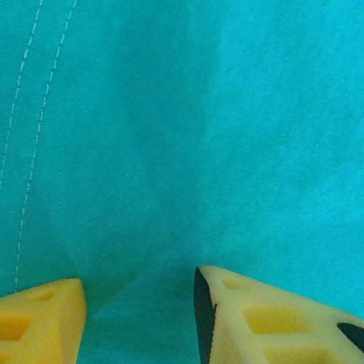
### From the fingertips, how far forward (along the gripper axis) is the teal t-shirt @ column 208, row 74?
0.015 meters

### Does the teal t-shirt @ column 208, row 74 lie left or right of the jaws?
(1) left (2) right
2

